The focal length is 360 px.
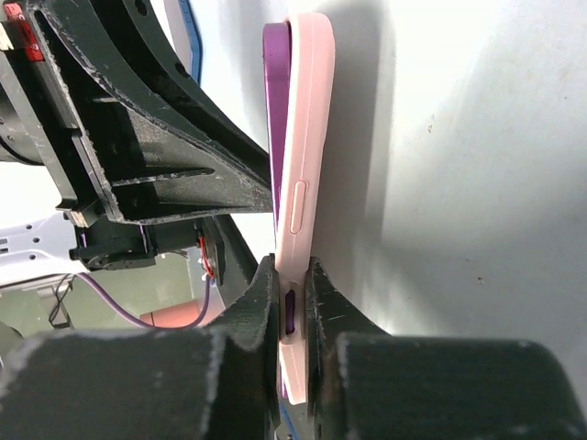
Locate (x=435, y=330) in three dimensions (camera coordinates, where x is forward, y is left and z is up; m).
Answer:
(0.114, -0.044, -0.035)

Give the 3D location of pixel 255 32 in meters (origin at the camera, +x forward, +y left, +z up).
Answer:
(0.202, 0.024, 0.108)

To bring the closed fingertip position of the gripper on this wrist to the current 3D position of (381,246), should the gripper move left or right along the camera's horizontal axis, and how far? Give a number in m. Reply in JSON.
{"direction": "right", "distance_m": 0.032}

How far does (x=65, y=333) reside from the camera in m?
0.035

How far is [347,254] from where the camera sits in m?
0.156

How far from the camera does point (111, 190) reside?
0.169 meters

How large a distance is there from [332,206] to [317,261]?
3.5 cm

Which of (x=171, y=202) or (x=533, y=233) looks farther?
(x=171, y=202)

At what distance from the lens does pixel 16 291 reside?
0.736 meters

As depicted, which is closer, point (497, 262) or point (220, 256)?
point (497, 262)

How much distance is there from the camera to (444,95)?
3.65 inches

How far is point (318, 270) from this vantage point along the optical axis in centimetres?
12.2

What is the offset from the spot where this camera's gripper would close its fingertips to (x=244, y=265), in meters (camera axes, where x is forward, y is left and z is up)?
(0.199, 0.050, -0.025)

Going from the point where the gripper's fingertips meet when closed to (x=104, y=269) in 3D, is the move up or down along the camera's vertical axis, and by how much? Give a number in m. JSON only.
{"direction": "down", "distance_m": 0.039}

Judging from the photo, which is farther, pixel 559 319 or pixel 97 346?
pixel 559 319

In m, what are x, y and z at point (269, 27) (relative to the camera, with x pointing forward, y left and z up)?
(0.105, 0.008, 0.057)

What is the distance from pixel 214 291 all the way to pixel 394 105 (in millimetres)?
484

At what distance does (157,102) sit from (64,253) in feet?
1.031

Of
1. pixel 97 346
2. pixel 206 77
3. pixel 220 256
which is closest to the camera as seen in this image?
pixel 97 346

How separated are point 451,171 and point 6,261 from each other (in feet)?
1.467

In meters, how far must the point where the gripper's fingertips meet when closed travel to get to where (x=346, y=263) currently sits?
0.024

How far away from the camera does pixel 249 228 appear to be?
29.9 centimetres

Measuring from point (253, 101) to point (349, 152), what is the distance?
11.2cm

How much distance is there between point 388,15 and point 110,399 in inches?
4.54

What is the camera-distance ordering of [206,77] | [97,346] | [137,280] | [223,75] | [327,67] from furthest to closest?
[137,280] → [206,77] → [223,75] → [327,67] → [97,346]

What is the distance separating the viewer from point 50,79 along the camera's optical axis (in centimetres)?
14.9

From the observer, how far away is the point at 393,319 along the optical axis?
0.439 feet
